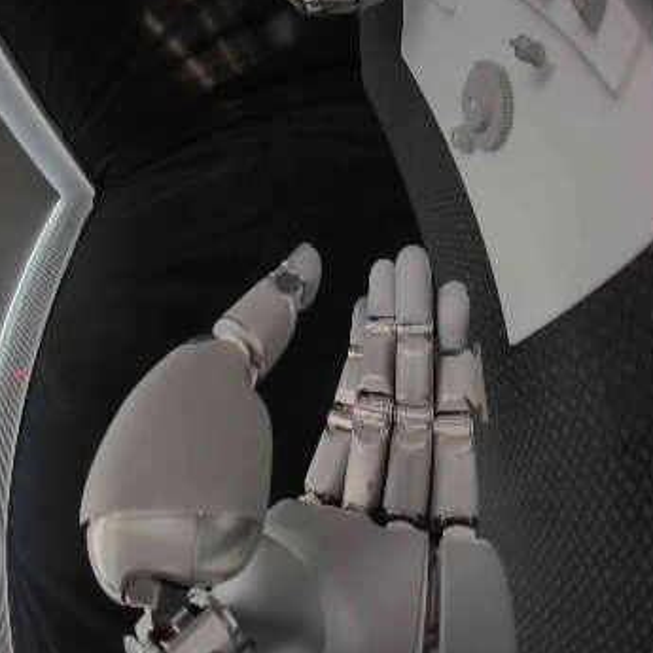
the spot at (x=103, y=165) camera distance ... 48 inches.
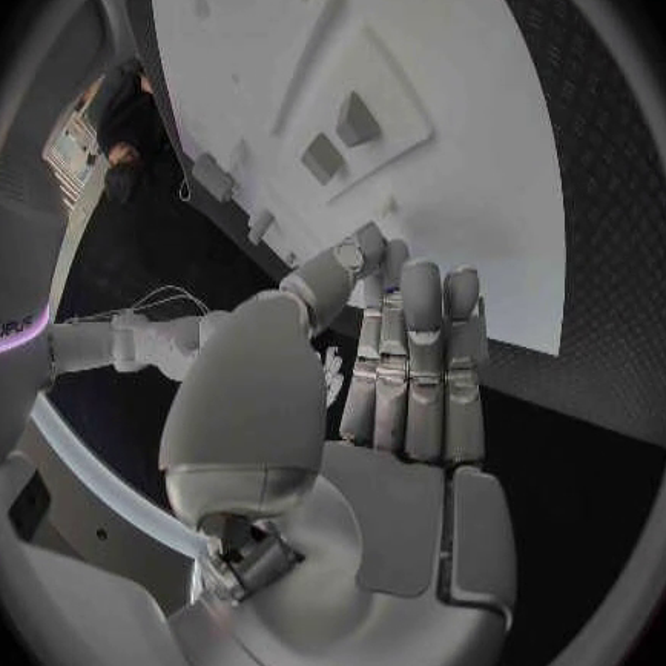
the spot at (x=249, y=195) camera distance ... 10 inches.
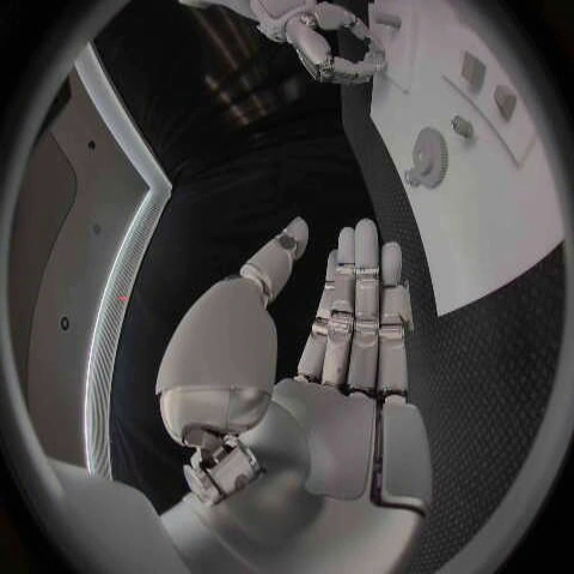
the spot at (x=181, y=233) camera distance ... 44 inches.
